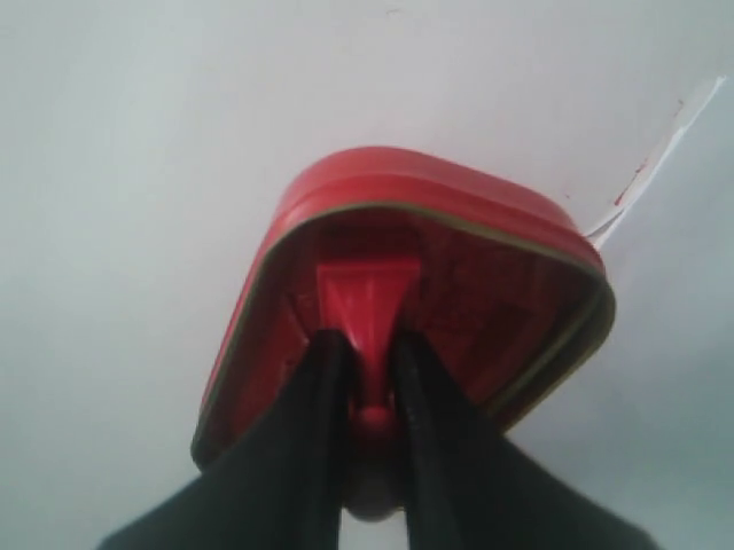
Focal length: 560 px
Distance of the spot at pixel (392, 96) from the lens? Report lengths in inches. Answer in JSON.
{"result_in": 7.6}
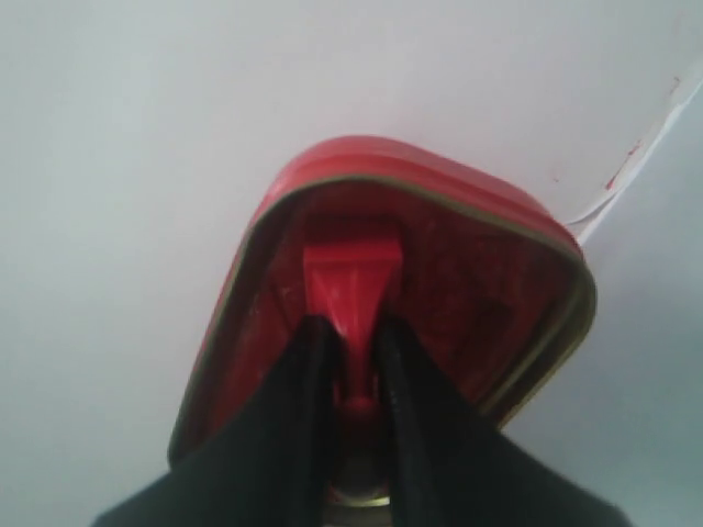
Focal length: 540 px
Distance of the spot at pixel (671, 19) from the lens? Report lengths in inches. Answer in JSON.
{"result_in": 6.7}
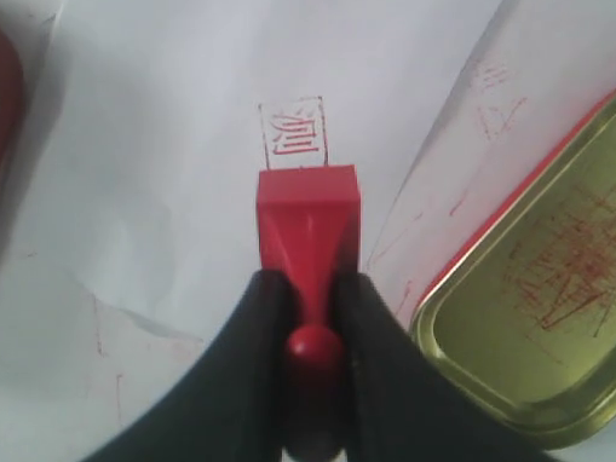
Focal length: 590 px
Distance of the spot at pixel (514, 159) from the lens? Report lengths in inches. Answer in JSON.
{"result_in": 7.5}
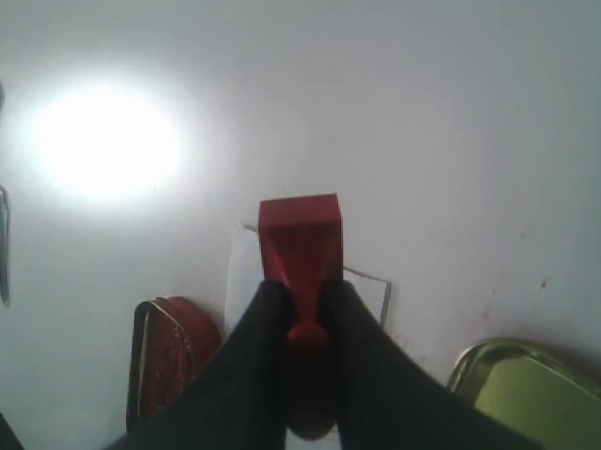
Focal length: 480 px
Distance of the open red ink tin near (166, 355) from the lens? Report lengths in inches. Answer in JSON.
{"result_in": 13.7}
